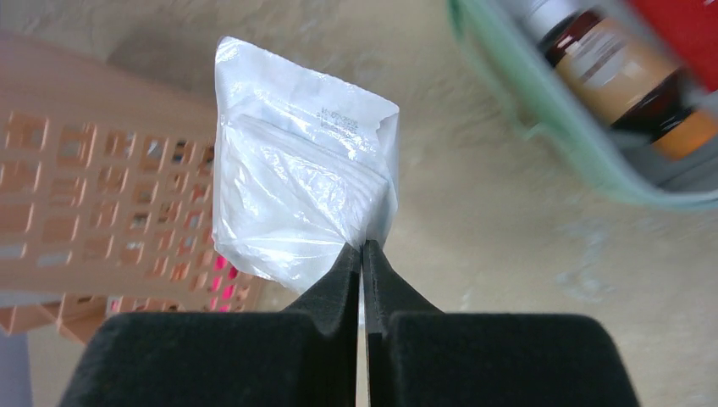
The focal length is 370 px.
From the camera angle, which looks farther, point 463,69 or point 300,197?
point 463,69

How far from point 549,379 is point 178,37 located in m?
0.49

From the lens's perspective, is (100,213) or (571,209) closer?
(100,213)

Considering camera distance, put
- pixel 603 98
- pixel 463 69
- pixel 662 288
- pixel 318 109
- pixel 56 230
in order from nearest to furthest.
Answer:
pixel 318 109 < pixel 56 230 < pixel 603 98 < pixel 662 288 < pixel 463 69

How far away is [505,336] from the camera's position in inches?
1.31

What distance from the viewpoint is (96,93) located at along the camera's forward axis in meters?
0.18

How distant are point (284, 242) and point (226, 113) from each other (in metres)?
0.06

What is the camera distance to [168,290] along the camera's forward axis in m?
0.27

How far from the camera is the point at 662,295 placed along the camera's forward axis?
242 millimetres

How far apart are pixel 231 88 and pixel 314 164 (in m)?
0.05

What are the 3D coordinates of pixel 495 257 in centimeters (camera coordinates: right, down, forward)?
(10.0, 3.7, 28.4)

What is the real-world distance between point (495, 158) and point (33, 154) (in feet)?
0.91

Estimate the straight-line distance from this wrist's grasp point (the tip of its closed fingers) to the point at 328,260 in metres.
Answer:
0.02

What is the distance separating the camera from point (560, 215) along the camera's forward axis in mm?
265

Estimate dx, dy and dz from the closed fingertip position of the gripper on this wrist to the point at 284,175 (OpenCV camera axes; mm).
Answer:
(-33, -30, 4)

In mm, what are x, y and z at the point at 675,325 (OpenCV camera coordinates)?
(204, 76, 240)

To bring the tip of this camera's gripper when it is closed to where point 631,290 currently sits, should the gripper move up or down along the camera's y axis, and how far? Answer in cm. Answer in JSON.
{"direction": "down", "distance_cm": 4.0}

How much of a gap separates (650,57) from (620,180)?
0.261 feet

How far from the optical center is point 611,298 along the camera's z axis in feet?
0.83

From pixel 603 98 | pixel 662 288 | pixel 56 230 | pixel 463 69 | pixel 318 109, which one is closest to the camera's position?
pixel 318 109

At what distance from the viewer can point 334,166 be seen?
148 millimetres

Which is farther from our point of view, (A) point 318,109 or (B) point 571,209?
(B) point 571,209

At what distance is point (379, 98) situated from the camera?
0.14 meters

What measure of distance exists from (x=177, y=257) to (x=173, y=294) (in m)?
0.03

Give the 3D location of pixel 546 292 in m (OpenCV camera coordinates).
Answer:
(0.133, 0.061, 0.270)

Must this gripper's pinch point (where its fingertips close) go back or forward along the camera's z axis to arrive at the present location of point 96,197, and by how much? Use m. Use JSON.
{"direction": "forward", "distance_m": 0.049}

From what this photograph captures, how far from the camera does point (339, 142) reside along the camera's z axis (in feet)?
0.48
